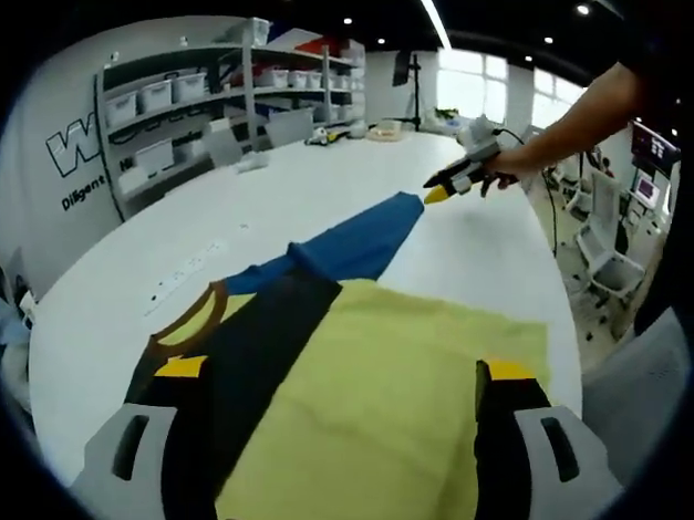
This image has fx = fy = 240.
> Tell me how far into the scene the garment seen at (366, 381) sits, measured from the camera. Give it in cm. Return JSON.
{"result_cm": 19.4}
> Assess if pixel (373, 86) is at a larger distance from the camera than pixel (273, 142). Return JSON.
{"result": true}
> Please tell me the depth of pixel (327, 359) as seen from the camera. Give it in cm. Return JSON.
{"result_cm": 21.3}
